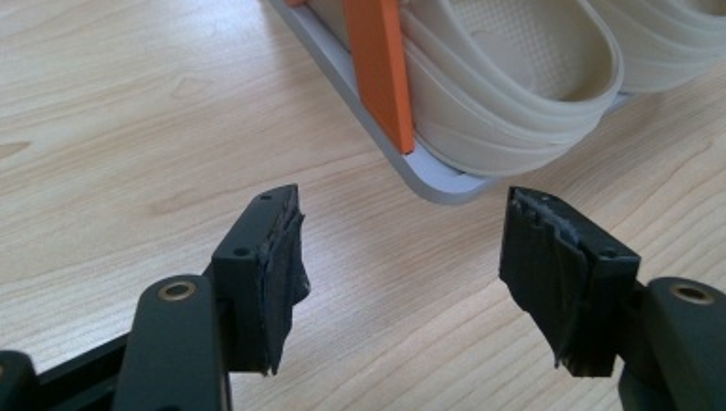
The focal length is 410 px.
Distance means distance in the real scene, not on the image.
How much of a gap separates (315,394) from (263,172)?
0.10m

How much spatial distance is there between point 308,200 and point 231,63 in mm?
90

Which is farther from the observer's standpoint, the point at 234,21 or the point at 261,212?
the point at 234,21

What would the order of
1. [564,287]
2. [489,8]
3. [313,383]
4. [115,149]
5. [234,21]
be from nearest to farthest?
[564,287] → [313,383] → [115,149] → [489,8] → [234,21]

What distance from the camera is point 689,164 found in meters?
0.24

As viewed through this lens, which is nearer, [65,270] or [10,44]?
[65,270]

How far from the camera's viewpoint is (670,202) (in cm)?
22.6

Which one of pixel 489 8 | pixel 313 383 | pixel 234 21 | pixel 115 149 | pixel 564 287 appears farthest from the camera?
pixel 234 21

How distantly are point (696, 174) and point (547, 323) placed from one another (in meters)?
0.22

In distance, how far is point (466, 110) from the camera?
169 mm

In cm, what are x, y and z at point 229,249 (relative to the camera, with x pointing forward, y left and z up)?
(7.4, 2.4, -0.8)

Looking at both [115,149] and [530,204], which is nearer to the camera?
[530,204]

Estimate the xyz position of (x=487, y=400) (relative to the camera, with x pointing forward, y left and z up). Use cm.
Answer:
(16.4, -5.0, -7.9)

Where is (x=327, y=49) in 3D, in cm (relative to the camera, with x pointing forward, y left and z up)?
(21.6, 1.9, 8.2)

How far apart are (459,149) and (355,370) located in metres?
0.10

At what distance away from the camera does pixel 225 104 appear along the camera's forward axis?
20.5 cm

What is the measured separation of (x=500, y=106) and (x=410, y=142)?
0.05m

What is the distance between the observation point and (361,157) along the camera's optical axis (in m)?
0.20

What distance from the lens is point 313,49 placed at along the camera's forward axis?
22.2 cm

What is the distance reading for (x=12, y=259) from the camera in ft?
0.52

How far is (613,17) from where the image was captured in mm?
210

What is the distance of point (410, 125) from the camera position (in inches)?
7.41

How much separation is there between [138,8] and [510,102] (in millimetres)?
201
